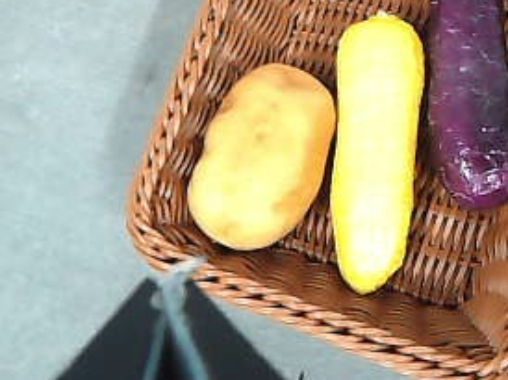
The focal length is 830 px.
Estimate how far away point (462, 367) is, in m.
0.34
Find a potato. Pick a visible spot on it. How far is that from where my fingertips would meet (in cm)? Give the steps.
Where the fingertips would meet: at (177, 295), depth ≈ 13.4 cm
Potato: at (267, 138), depth ≈ 38.6 cm
Ahead = object depth - fingertip depth = 38.6 - 13.4 = 25.2 cm
Right of the fingertips ≈ 4.2 cm
Down from the fingertips ≈ -2.4 cm
Total distance = sqrt(ahead^2 + right^2 + down^2) = sqrt(25.2^2 + 4.2^2 + (-2.4)^2) = 25.7 cm
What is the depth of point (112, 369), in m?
0.10
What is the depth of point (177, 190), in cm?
40.3
